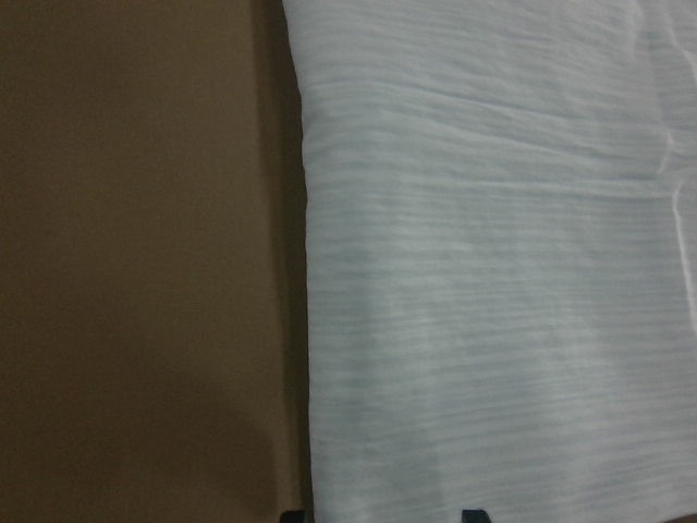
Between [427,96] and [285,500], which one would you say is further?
[427,96]

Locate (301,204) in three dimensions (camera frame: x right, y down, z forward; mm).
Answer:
(-17, -21, 175)

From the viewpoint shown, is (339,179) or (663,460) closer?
(339,179)

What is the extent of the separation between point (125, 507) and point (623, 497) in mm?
174

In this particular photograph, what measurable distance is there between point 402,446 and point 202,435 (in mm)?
63

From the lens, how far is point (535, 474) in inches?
7.05

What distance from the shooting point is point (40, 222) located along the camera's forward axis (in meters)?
0.15

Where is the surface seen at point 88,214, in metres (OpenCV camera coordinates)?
(-0.080, -0.016, 0.156)

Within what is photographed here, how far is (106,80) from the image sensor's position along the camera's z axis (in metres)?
0.16

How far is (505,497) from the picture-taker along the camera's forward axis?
17.4 centimetres

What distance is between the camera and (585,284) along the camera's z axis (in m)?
0.20

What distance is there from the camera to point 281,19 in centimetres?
18.3

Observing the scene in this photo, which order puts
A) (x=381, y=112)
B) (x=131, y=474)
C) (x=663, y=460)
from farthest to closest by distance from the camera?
(x=663, y=460)
(x=381, y=112)
(x=131, y=474)

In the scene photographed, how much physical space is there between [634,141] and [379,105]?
0.12 meters

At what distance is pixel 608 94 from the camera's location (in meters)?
0.22

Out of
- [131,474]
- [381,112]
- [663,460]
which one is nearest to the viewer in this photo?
[131,474]

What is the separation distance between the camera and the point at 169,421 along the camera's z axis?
0.15 metres

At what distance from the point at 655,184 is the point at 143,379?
0.705ft

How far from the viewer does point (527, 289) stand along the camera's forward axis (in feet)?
0.63

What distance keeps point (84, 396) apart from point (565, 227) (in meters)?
0.18

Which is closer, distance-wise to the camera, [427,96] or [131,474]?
[131,474]

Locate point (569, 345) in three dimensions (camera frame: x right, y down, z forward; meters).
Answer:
(0.084, 0.031, 0.193)
